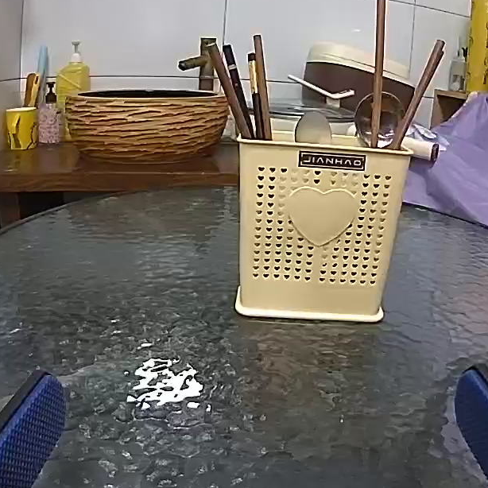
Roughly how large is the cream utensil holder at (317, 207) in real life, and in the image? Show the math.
True size ≈ 13.1 cm
Opposite edges: (240, 224), (395, 231)
Size in the image = √((395 − 240)² + (231 − 224)²) = 155 px
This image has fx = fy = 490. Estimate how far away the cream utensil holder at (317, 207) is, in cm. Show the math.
Distance from the camera = focal length × true size ÷ size in the image = 490 × 13.1 ÷ 155 = 41.4 cm
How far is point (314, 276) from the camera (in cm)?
41.9
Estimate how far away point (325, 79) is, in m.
1.218
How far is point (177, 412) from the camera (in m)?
0.303
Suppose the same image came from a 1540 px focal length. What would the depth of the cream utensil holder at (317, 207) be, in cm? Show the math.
Distance from the camera = focal length × true size ÷ size in the image = 1540 × 13.1 ÷ 155 = 130.2 cm
